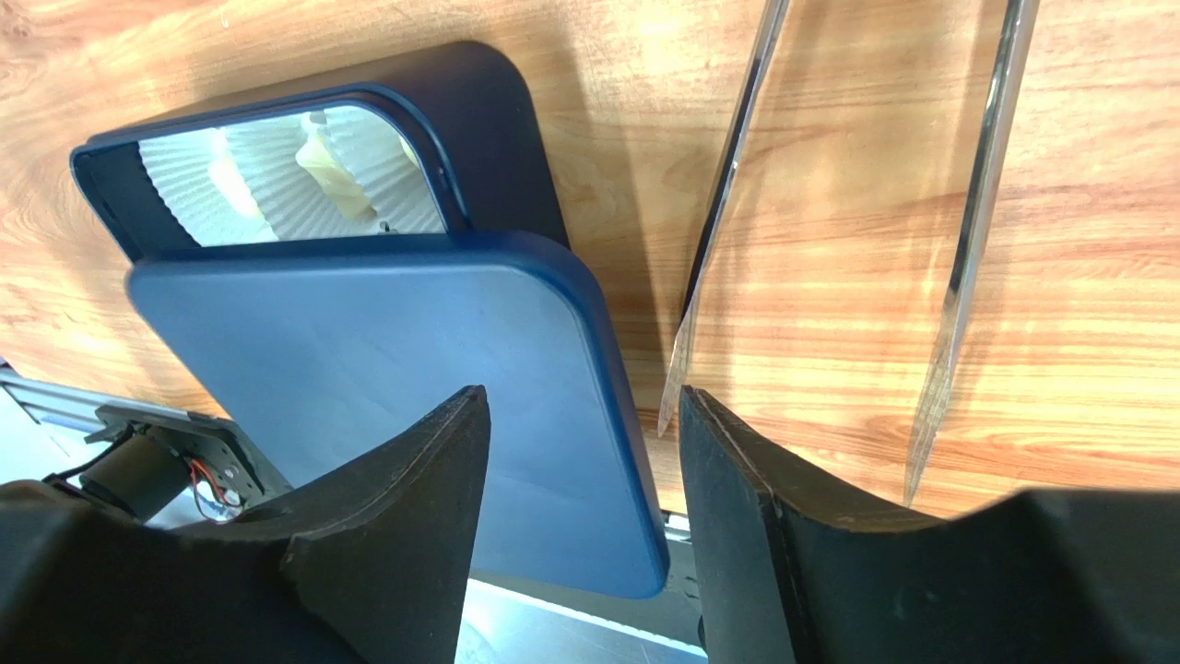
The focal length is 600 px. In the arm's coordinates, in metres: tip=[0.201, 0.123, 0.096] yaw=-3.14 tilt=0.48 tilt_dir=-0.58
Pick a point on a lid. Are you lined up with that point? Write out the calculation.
Lid: pixel (389, 386)
Where the gripper would land: (616, 341)
Error right in the picture ≈ -0.080 m
Error up in the picture ≈ -0.036 m
Picture right, in the arm's axes = (cos(yaw), sin(yaw)) = (cos(-3.14), sin(-3.14)) = (-1.000, -0.002)
Picture up, in the arm's axes = (-sin(yaw), cos(yaw)) = (0.002, -1.000)
Move = error right · picture right + error up · picture up = -0.080 · (-1.000, -0.002) + (-0.036) · (0.002, -1.000) = (0.080, 0.036) m
Goal = tip + move = (0.201, 0.123) + (0.080, 0.036) = (0.281, 0.159) m
Distance to move = √(0.080² + 0.036²) = 0.088 m
Lined up (within 0.02 m)? 0.088 ≥ 0.02, so no
